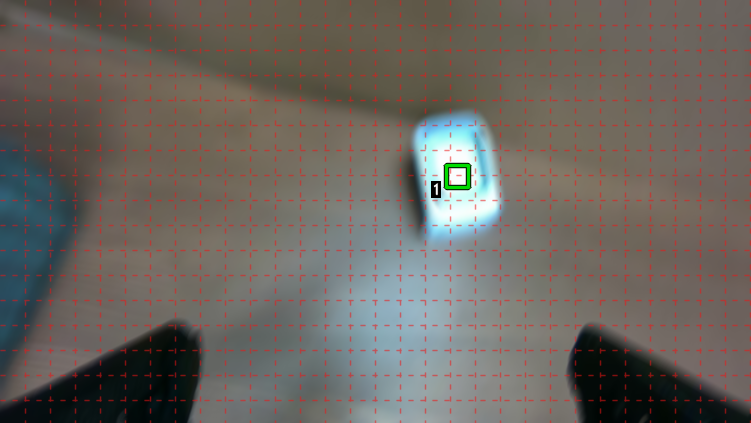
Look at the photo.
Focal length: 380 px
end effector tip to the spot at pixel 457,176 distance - 37.4 centimetres
